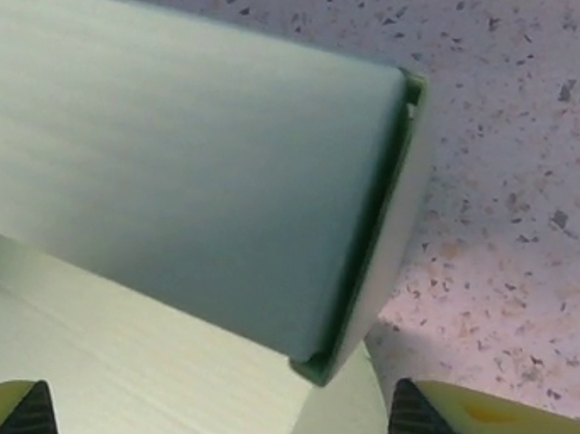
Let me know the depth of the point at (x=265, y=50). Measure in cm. 9
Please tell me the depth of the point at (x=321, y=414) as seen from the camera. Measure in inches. 7
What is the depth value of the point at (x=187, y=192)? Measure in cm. 9
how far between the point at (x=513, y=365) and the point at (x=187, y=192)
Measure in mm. 113
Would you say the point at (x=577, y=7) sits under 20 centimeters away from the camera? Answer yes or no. yes
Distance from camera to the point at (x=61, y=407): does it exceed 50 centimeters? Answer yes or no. no
